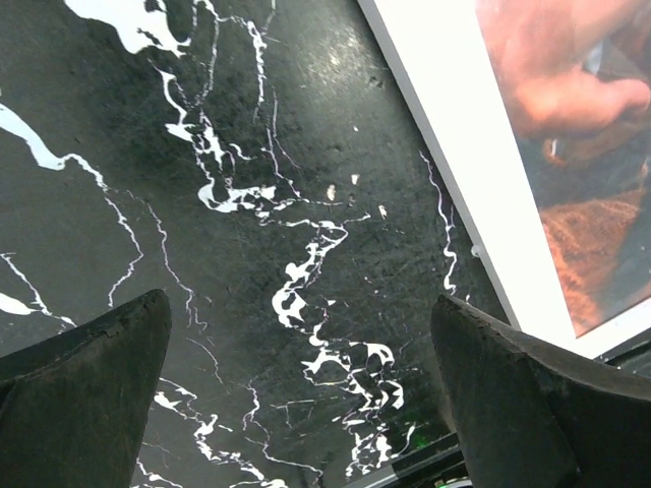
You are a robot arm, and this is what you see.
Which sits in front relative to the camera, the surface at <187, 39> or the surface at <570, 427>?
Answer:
the surface at <570, 427>
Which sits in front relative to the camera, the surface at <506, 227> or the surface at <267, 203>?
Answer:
the surface at <267, 203>
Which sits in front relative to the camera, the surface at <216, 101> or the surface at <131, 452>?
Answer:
the surface at <131, 452>
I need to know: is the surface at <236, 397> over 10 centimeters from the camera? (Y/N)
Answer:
Y
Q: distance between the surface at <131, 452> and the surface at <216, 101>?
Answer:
11.6 centimeters
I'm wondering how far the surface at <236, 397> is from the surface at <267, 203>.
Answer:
12.9 centimeters
